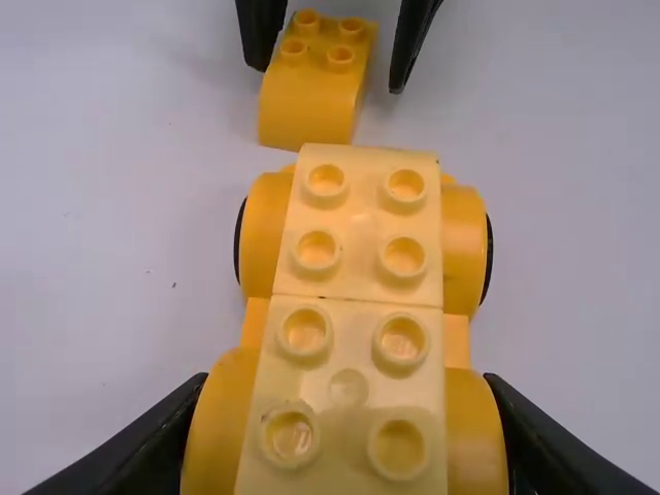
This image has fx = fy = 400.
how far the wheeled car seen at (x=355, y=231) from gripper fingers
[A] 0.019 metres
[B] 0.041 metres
[B] 0.041 metres
